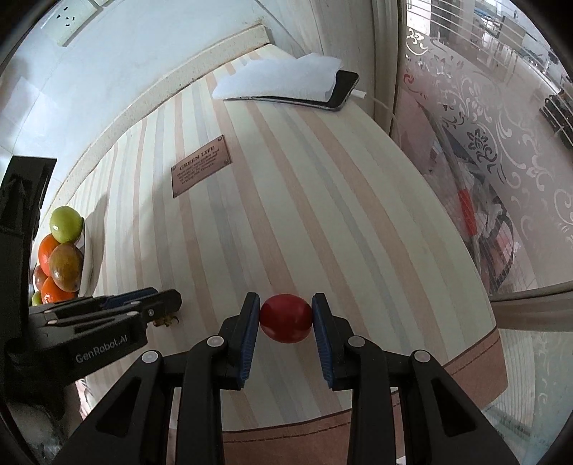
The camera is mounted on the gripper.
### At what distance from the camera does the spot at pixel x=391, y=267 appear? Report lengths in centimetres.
Around 13.3 centimetres.

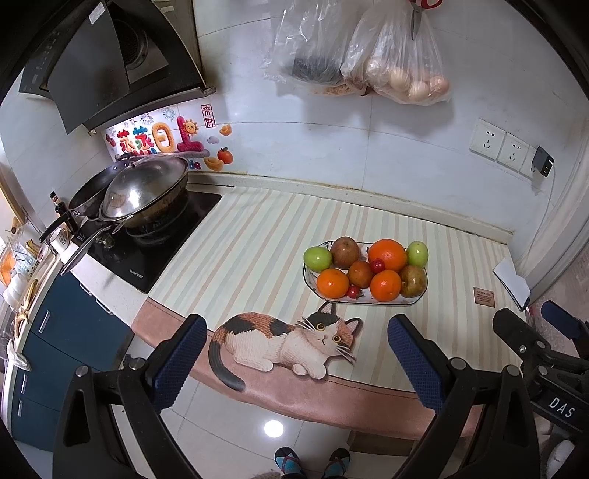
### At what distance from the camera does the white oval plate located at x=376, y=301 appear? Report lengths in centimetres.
Around 42.6 centimetres.

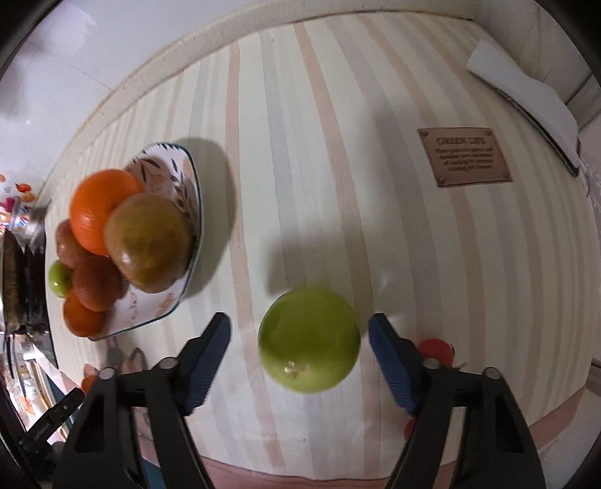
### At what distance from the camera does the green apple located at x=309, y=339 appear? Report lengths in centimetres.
Around 9.2 centimetres.

